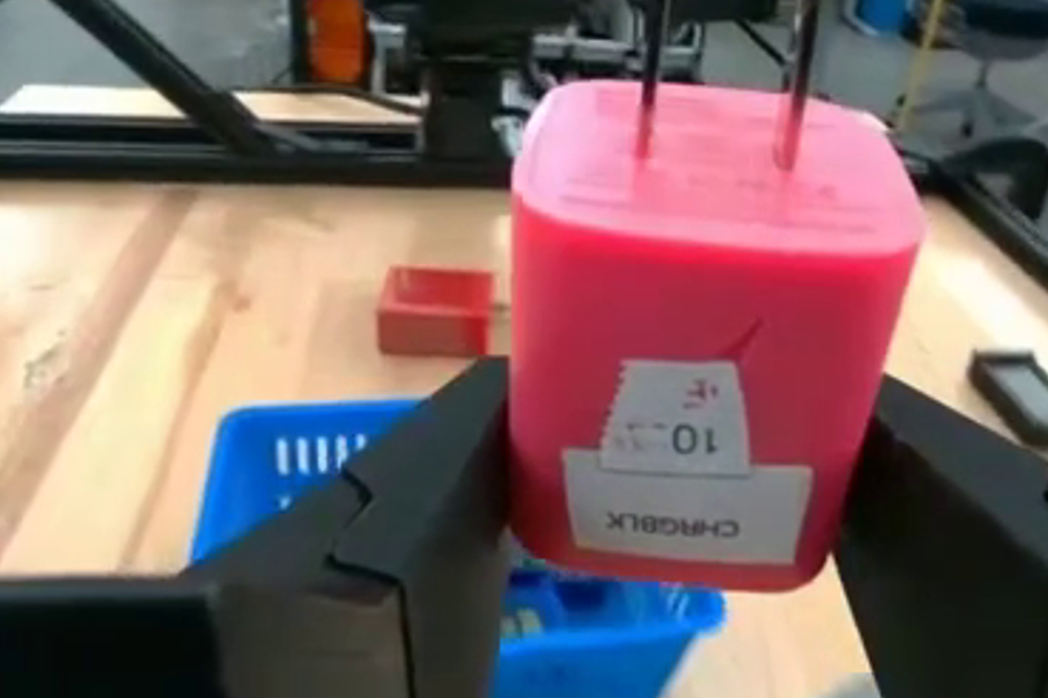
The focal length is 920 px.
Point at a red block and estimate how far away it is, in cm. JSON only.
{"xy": [433, 299], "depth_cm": 44.8}
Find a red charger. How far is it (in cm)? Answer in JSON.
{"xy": [717, 248], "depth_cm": 6.9}
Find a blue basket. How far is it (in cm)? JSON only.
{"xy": [603, 631], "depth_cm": 25.1}
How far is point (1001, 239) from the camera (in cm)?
61.1
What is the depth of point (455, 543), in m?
0.07
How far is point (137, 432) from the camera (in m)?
0.39
